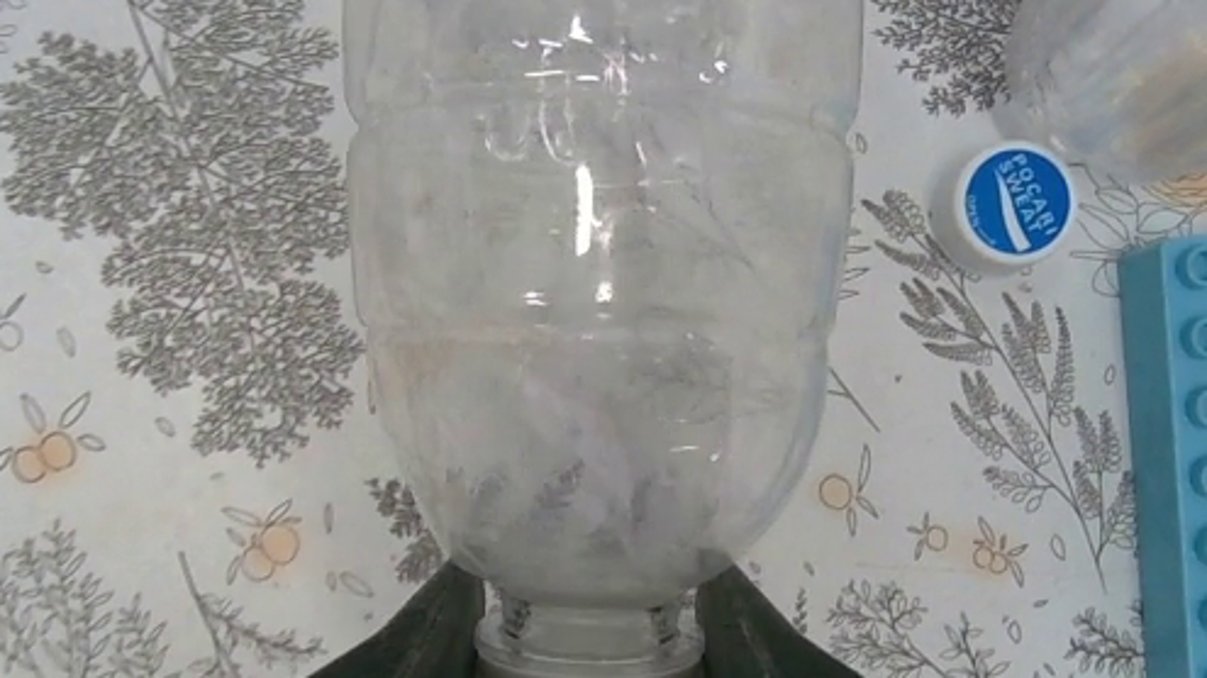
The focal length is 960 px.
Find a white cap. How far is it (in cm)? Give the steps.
Location: (1005, 210)
Opposite edges: (978, 154), (1033, 265)
Size in the image = √((1033 - 978)² + (265 - 154)²) = 124 px
Real size ≈ 2.9 cm
Distance = focal length · real size / size in the image = 960 · 2.9 / 124 = 22.5 cm
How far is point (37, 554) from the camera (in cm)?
24.0
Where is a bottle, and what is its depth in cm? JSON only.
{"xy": [605, 52], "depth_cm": 10.1}
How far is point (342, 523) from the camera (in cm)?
23.9
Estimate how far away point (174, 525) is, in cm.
24.0
